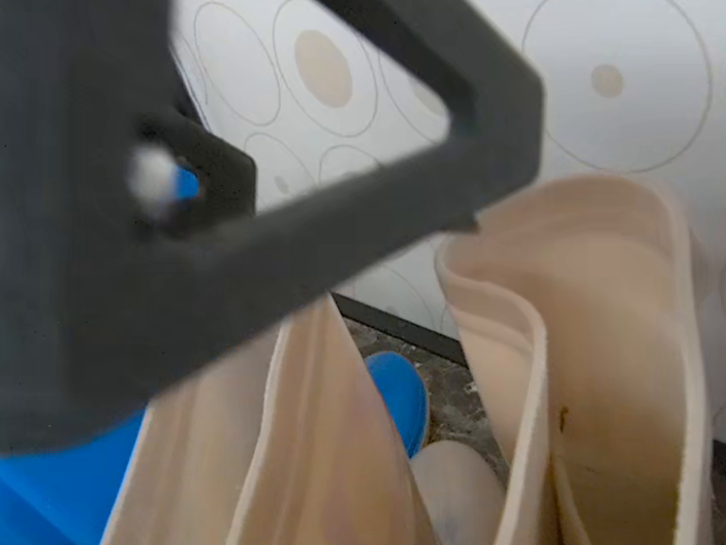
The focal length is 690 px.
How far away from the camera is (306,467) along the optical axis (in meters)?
0.17

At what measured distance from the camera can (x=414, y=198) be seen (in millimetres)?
86

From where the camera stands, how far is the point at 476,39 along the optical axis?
0.09 m

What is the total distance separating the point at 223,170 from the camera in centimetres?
18.3

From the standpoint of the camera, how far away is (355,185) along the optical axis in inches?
3.14

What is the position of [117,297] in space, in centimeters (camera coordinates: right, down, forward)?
(-2.0, 0.2, 5.5)

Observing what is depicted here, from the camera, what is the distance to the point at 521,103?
0.10 meters

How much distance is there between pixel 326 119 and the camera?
569 millimetres

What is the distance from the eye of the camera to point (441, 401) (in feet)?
1.74

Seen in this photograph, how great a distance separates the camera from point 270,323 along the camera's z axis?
0.224 feet
